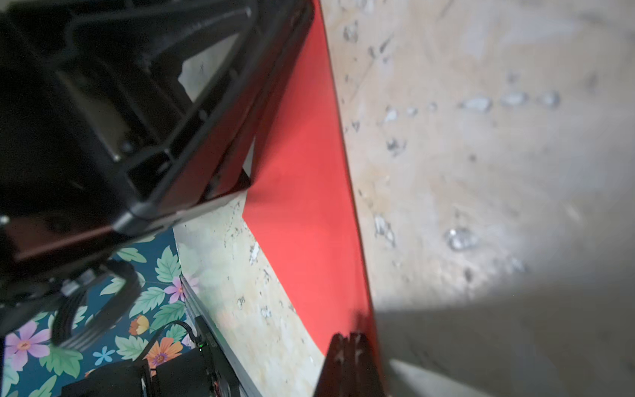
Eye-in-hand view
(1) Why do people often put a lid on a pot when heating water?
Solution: A lid traps heat and steam, so the water boils faster.
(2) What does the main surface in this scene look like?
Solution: Pale beige with grey speckles
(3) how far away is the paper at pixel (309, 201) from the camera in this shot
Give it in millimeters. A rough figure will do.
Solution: Around 102 millimeters
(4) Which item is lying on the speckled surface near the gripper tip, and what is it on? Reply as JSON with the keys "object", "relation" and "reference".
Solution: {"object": "flat red item", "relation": "on", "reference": "speckled surface"}
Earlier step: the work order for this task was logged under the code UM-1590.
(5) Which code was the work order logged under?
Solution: The work order was logged under the code UM-1590.
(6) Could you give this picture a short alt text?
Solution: Flat red item on a speckled surface
